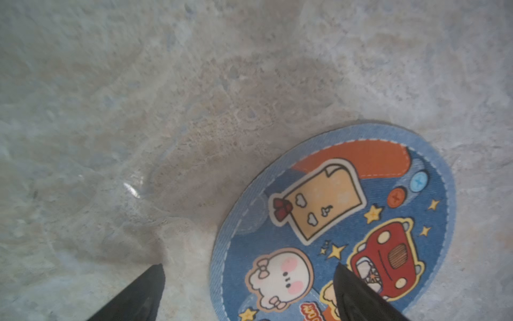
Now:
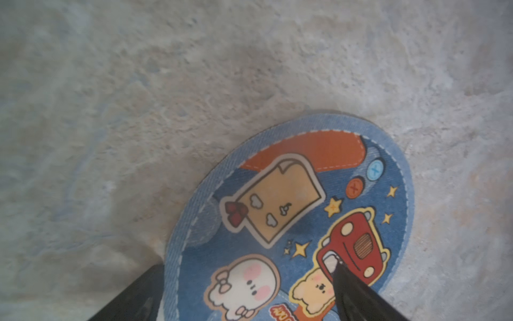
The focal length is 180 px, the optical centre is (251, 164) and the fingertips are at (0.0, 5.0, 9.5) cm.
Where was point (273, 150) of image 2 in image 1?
[322, 154]
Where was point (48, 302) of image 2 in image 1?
[121, 267]
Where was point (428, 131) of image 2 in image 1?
[478, 148]
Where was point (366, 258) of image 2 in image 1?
[400, 268]
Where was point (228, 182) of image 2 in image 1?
[278, 180]
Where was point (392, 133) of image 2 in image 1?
[440, 147]
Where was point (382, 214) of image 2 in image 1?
[420, 226]
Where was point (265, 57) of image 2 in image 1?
[329, 70]
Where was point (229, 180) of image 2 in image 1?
[280, 178]
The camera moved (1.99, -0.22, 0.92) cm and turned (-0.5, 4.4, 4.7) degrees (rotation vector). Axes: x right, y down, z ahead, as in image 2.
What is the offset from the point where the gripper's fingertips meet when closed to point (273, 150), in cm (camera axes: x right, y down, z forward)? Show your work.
Match in image 1: (322, 154)
Lens distortion: small
Without the rotation = (322, 154) rotated by (0.5, -4.4, -4.7) degrees = (305, 148)
Parallax in x = 305 - 273 = 32 px
Pixels from centre = 305 - 251 = 54 px
Depth = (focal length · move right - pixels from centre · move ahead) / parallax = (180 · 1.99 - 54 · 0.92) / 32 = (358.2 - 49.68) / 32 = 308.52 / 32 = 9.6 cm
Right of the camera = (x - centre x) · depth / focal length = (273 - 251) · 9.6 / 180 = 1.2 cm
Down from the camera = (y - centre y) · depth / focal length = (150 - 164) · 9.6 / 180 = -0.7 cm
Offset = (right, down, depth) - fingertips = (1.2, -0.7, 9.6) - (0.0, 5.0, 9.5) = (1.2, -5.7, 0.1) cm
If I closed now, would that point be between the fingertips? no
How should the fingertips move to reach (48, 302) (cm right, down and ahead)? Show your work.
Match in image 1: (121, 267)
Lens distortion: small
Without the rotation = (121, 267) rotated by (0.5, -4.4, -4.7) degrees = (109, 282)
Parallax in x = 109 - 48 = 61 px
Pixels from centre = 109 - 251 = -142 px
Depth = (focal length · move right - pixels from centre · move ahead) / parallax = (180 · 1.99 - (-142) · 0.92) / 61 = (358.2 - (-130.64)) / 61 = 488.84 / 61 = 8.0 cm
Right of the camera ≈ -9.1 cm
Down from the camera ≈ 5.8 cm
Offset = (right, down, depth) - fingertips = (-9.1, 5.8, 8.0) - (0.0, 5.0, 9.5) = (-9.1, 0.8, -1.5) cm
If I closed now, would that point be between the fingertips? no
